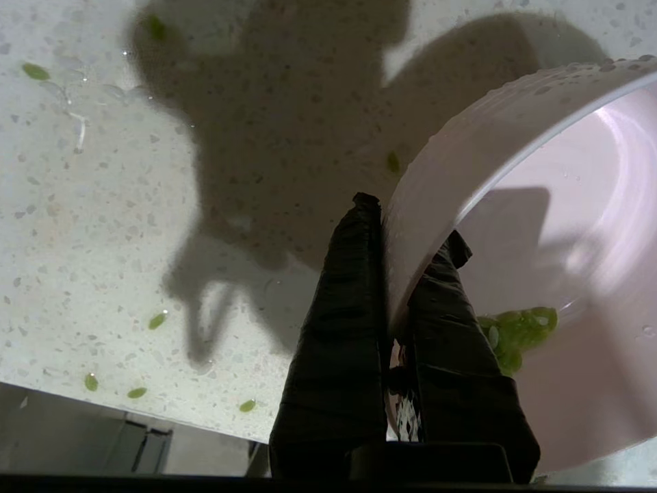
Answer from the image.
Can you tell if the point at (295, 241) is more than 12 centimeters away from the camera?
yes
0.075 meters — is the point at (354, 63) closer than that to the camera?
no
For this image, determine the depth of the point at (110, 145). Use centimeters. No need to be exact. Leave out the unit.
16
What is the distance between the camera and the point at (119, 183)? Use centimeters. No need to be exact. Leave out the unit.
17
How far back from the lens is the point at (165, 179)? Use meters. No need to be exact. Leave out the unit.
0.17
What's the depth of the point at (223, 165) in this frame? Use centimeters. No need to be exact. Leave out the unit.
17
